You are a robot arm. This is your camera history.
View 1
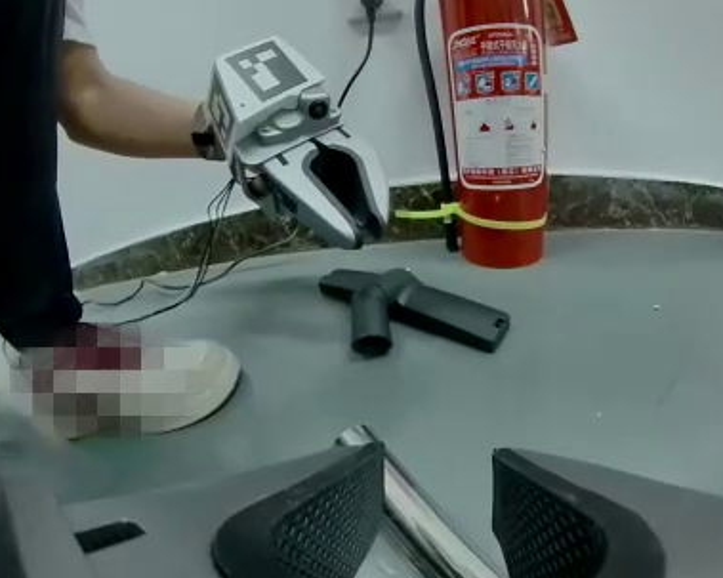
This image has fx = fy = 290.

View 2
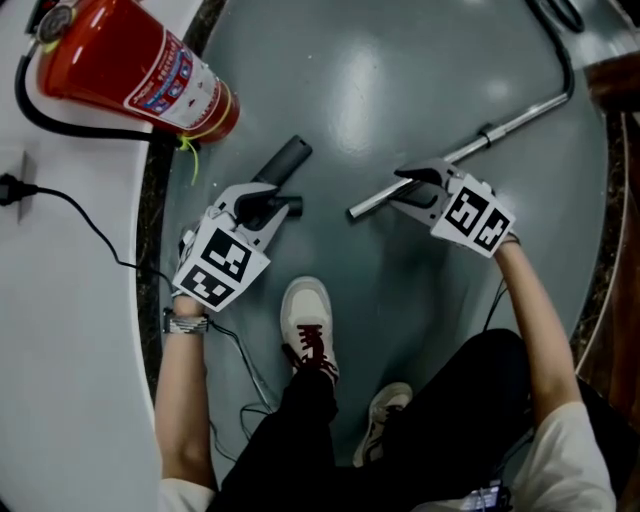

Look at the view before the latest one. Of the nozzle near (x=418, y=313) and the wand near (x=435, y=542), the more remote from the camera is the nozzle.
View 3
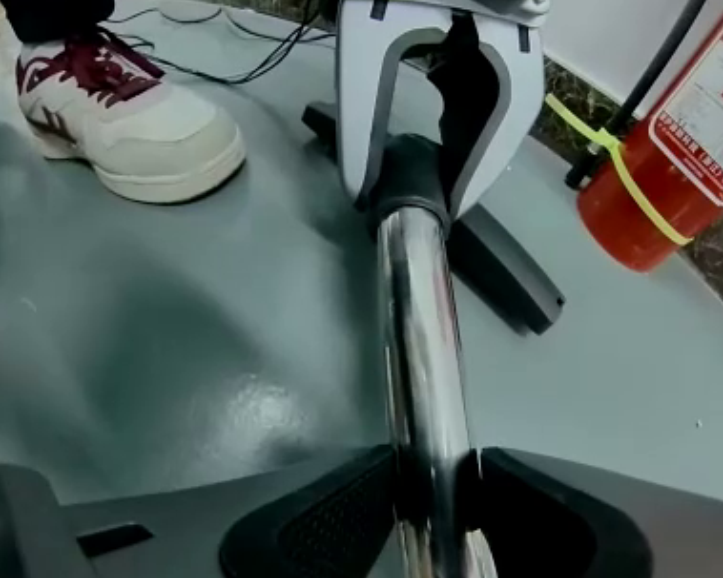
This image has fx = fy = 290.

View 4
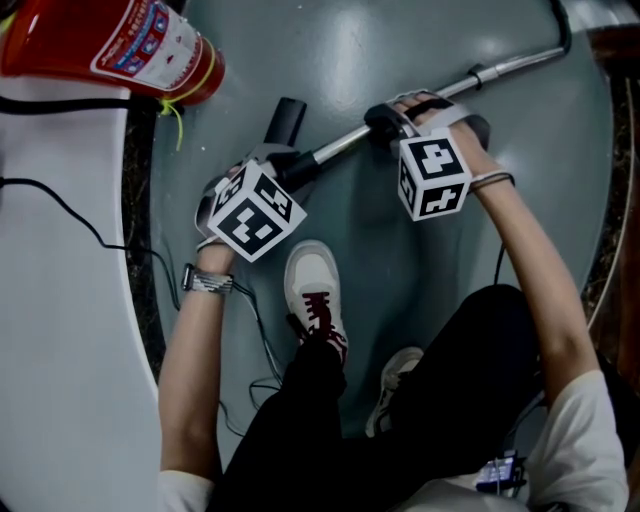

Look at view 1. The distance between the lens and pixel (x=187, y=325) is forty-five centimetres.
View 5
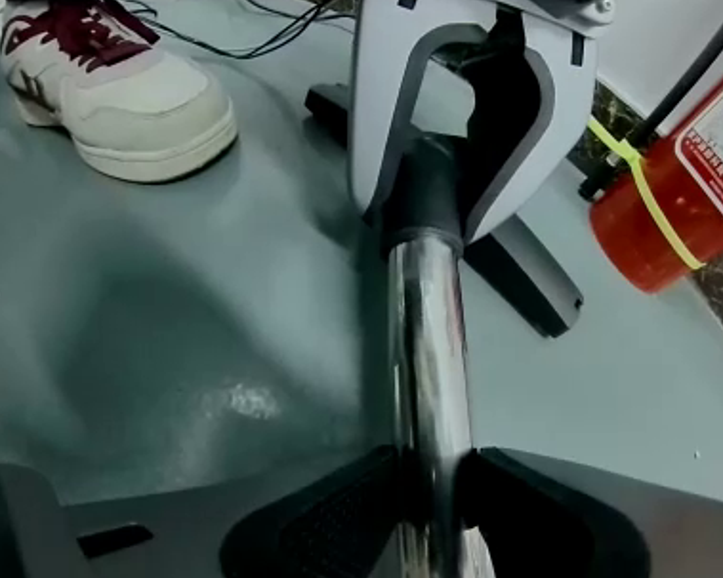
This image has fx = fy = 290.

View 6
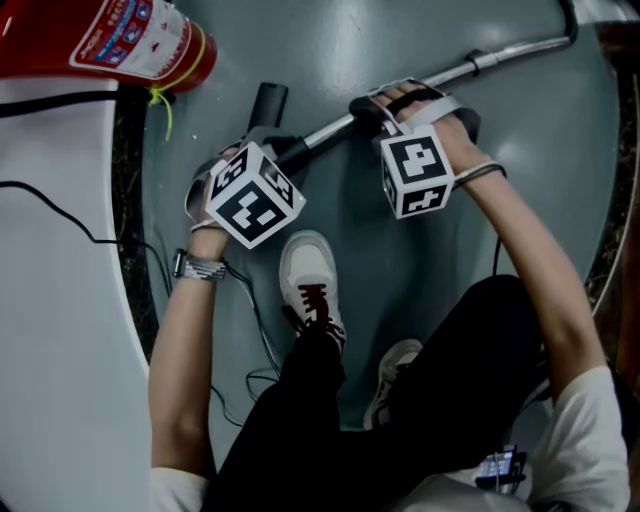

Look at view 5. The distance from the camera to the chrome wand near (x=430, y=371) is ten centimetres.
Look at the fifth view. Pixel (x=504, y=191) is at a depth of twelve centimetres.
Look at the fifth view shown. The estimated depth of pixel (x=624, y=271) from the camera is twenty-one centimetres.
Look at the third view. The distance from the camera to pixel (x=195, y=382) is sixteen centimetres.
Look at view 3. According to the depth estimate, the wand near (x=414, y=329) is eleven centimetres from the camera.
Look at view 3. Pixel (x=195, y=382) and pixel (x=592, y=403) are twenty-six centimetres apart.
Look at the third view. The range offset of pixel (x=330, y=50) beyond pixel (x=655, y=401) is twenty-three centimetres.
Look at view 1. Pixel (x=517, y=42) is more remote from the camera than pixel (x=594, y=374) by four centimetres.
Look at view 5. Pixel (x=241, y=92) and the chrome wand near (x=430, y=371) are twenty-nine centimetres apart.
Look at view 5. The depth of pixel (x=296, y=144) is twenty-two centimetres.
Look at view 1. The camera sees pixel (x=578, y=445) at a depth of fifteen centimetres.
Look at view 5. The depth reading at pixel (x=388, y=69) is nine centimetres.
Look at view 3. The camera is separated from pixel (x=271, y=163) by twenty-four centimetres.
